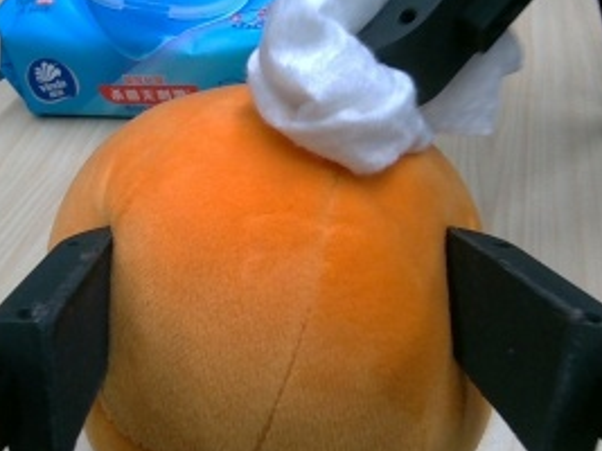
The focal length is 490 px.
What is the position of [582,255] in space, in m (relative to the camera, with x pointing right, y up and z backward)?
(0.120, -0.013, -0.227)

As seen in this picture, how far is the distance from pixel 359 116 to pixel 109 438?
71 millimetres

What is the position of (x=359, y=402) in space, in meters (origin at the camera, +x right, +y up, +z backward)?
(0.009, -0.027, -0.076)

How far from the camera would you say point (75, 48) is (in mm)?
263

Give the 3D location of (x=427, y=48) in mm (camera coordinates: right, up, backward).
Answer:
(22, 31, -90)

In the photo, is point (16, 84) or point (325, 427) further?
point (16, 84)

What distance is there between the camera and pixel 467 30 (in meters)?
0.091

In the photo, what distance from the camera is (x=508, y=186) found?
10.07 inches

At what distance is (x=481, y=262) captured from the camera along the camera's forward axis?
0.085 meters

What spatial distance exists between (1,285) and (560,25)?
1.256 ft

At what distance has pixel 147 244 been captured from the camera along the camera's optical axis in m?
0.078

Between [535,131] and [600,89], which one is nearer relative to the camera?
[535,131]

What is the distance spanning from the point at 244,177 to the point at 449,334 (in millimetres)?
46

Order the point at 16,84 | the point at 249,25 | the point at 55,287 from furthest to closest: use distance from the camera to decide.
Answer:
the point at 16,84 > the point at 249,25 > the point at 55,287

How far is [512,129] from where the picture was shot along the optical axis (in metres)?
0.285

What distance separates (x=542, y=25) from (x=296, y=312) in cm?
35.8

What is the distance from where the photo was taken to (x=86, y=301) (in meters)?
0.071

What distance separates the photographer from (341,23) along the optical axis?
0.271 ft

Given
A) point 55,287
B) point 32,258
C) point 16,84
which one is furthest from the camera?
point 16,84

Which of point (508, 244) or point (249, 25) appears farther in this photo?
point (249, 25)

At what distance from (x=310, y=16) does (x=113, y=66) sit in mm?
223

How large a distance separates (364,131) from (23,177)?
255 millimetres

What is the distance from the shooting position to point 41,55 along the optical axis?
26.8 centimetres
